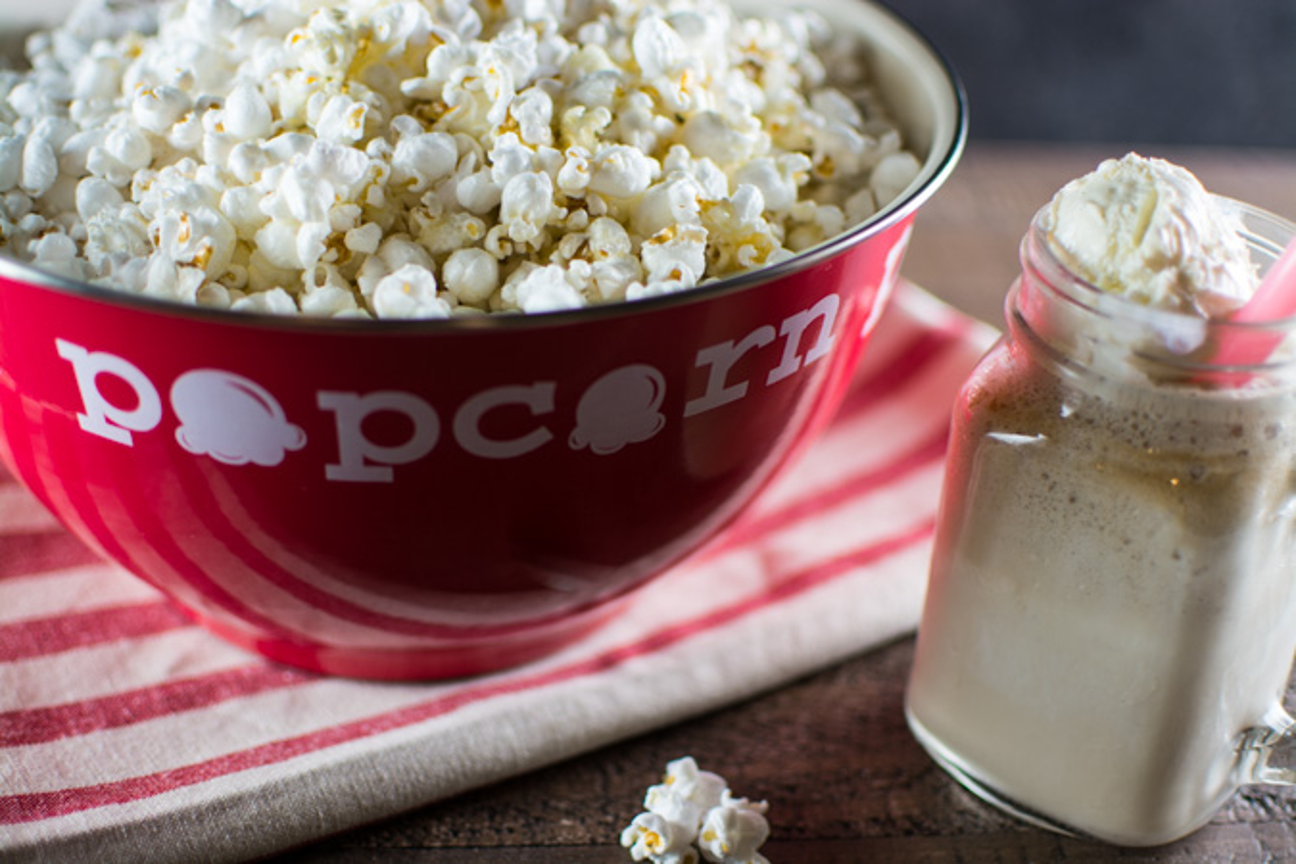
Q1. What distance is the spot at pixel (x=1056, y=671) from the camera at? I need it in cm. Tell me briefly.
A1. 51.3 cm, roughly.

Q2. What's the camera depth reading for the spot at pixel (x=254, y=233)? I need it in cm. Tell me briefly.
A2. About 49.4 cm.

Q3. Report the depth value at the vanilla ice cream scoop near (x=1152, y=237). I need it in cm. Tell me briefly.
A3. Around 46.8 cm.

Q4. The spot at pixel (x=367, y=83) — depth? I need it in cm. Answer in a sentence.
A4. I'd estimate 51.6 cm.

Q5. I'd like the distance from the camera to the spot at pixel (x=168, y=504). I need it in cm. Tell me briefly.
A5. About 49.5 cm from the camera.

Q6. Give the 3D distance separating the spot at pixel (x=1056, y=671) and the vanilla ice cream scoop near (x=1152, y=237). I need it in cm. Tell me briefly.
A6. About 11.3 cm, straight-line.

Q7. How much distance lies between the spot at pixel (x=367, y=83) and the spot at pixel (x=168, y=504), point to point? I need it in cm. Answer in a sentence.
A7. It comes to 11.5 cm.

